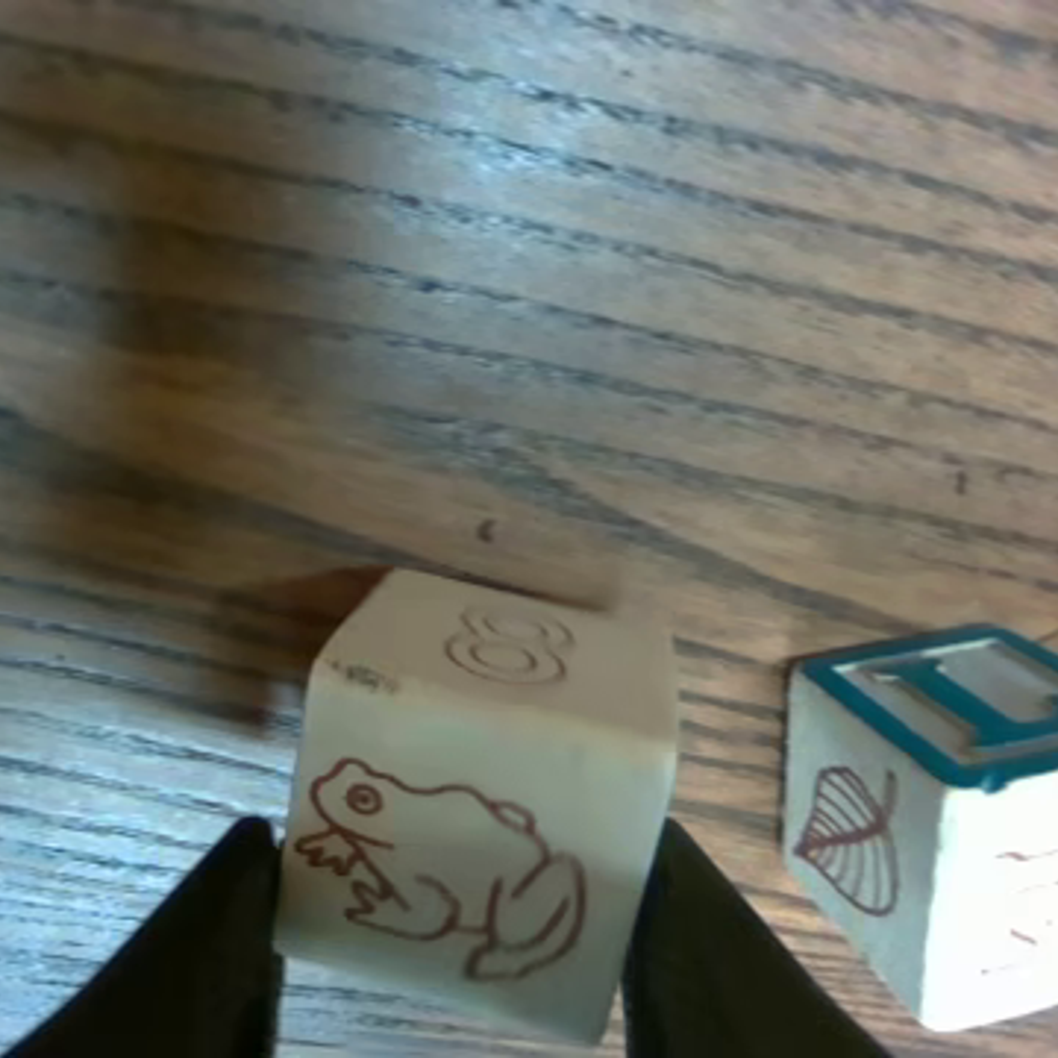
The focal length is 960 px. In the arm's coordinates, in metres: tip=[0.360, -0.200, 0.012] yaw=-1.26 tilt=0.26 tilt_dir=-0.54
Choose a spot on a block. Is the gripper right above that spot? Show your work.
Block: pixel (991, 777)
Going straight down, the gripper lands at: (434, 869)
Error right in the image ≈ 0.053 m
Error up in the image ≈ 0.010 m
Image right, in the arm's axes = (cos(yaw), sin(yaw)) = (cos(-1.26), sin(-1.26)) = (0.306, -0.952)
Image up, in the arm's axes = (-sin(yaw), cos(yaw)) = (0.952, 0.306)
Move = error right * image right + error up * image up = 0.053 * (0.306, -0.952) + 0.010 * (0.952, 0.306) = (0.026, -0.047) m
New position = tip + move = (0.360, -0.200) + (0.026, -0.047) = (0.386, -0.247) m
Distance to move = sqrt(0.026^2 + (-0.047)^2) = 0.054 m
Lined up (within 0.02 m)? 0.054 >= 0.02, so no
